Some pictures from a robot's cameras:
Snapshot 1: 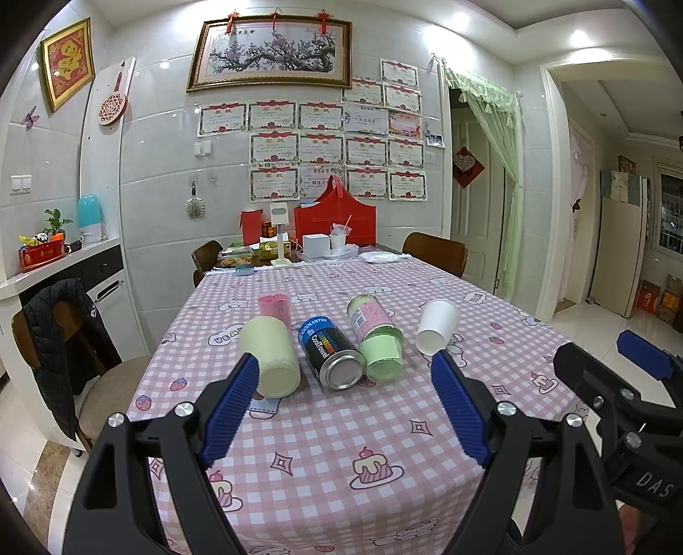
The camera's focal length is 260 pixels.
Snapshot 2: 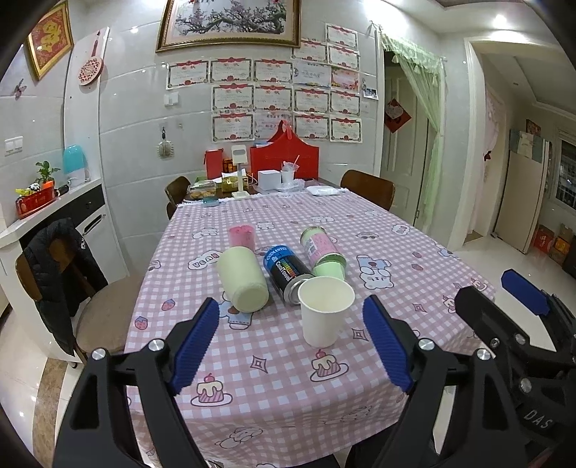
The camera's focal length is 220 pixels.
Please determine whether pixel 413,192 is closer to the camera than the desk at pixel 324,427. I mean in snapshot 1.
Nope.
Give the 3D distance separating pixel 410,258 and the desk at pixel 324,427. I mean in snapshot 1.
0.88 metres.
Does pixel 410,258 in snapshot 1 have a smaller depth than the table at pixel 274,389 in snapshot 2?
Nope.
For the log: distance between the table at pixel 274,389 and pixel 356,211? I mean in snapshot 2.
0.70 metres.
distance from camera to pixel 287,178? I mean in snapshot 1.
1.34 metres.
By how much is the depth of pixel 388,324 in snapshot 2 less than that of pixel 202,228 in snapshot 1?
1.19 metres.
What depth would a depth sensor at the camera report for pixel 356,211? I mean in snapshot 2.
0.81 metres.
